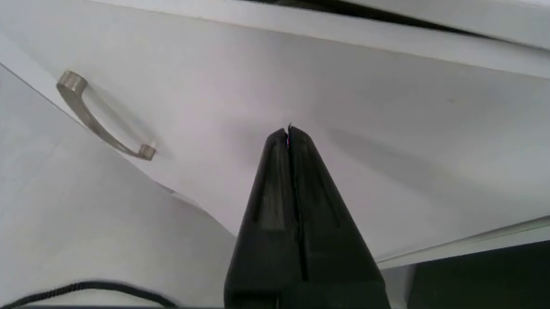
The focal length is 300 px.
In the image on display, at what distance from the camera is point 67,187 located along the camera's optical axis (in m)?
0.98

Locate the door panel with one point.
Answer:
[415, 144]

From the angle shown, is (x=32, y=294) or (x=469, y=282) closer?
(x=469, y=282)

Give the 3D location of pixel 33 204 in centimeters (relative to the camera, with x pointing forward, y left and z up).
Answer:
(95.7, 79.5, -16.5)

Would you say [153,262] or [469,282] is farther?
[153,262]

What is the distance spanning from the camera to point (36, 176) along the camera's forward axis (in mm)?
999

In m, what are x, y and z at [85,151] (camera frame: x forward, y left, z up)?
(1.028, 0.666, 0.011)

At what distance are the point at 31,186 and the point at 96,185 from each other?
0.753 ft

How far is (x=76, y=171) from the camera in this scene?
1.00m

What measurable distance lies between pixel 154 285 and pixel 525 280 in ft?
2.77

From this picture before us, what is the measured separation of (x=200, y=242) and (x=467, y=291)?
26.29 inches

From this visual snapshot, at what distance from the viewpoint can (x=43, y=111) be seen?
110.4 centimetres

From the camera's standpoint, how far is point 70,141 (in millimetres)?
1047

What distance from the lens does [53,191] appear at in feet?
3.19

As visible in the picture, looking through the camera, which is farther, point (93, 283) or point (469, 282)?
point (93, 283)

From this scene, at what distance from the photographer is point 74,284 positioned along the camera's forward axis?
860 mm

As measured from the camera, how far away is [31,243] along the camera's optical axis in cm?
90.9

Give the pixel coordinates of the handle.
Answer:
(107, 116)

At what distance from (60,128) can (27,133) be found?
0.402 ft
